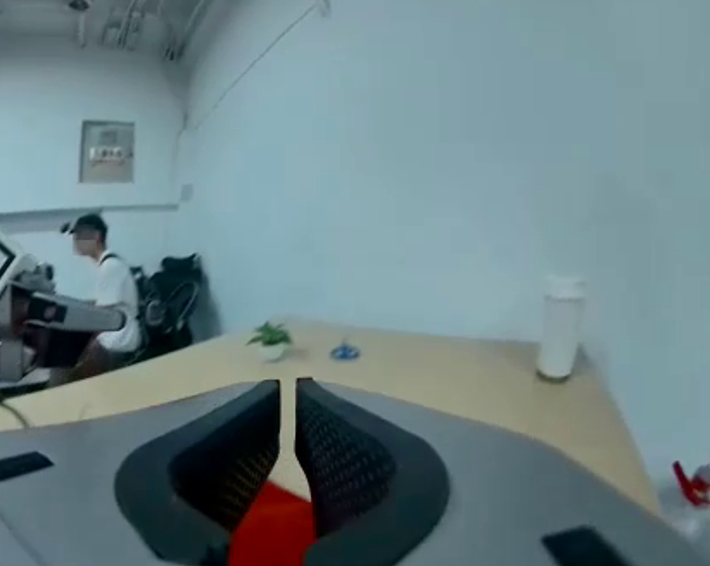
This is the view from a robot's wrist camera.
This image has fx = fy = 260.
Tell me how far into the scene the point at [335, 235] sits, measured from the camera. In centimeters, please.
102.3 centimeters.
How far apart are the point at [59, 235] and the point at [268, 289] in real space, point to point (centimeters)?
177.0 centimeters.
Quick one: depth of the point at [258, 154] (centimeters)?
123.2 centimeters.
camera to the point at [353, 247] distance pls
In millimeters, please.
984 millimeters.
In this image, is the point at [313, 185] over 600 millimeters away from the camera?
Yes.
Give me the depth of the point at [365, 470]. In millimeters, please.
71 millimeters.
